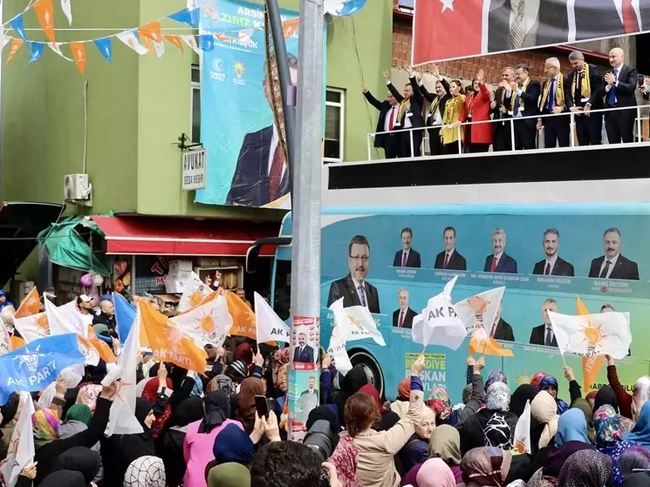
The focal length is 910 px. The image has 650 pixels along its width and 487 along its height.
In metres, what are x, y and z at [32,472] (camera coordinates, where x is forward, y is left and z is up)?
(5.38, 1.72, -1.35)

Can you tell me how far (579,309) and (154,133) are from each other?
12.7 m

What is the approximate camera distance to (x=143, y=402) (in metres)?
7.64

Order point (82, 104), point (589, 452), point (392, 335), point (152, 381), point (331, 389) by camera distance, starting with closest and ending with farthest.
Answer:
point (589, 452)
point (152, 381)
point (331, 389)
point (392, 335)
point (82, 104)

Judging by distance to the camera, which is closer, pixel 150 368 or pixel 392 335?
pixel 150 368

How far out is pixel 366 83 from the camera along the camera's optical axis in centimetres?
2218

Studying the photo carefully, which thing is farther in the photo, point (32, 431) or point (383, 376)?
point (383, 376)

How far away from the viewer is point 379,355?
43.3 feet

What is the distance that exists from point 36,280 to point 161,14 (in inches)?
302

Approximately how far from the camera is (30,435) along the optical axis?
17.9ft

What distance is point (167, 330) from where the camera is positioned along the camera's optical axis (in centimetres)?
878

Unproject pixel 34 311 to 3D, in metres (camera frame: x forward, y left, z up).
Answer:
(12.51, 3.94, -0.93)

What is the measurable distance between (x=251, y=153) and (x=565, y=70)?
8.45m

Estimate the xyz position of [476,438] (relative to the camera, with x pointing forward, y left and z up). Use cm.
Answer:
(627, -106, -137)

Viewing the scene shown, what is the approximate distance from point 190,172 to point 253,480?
16735mm

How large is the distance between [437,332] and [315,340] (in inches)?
101

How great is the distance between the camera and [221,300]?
9973 mm

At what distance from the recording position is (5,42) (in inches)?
439

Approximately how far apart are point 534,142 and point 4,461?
954 centimetres

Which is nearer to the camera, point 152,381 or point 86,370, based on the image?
point 152,381

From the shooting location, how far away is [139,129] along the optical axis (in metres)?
19.6

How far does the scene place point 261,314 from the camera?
360 inches

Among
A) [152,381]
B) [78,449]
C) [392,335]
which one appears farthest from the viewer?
[392,335]
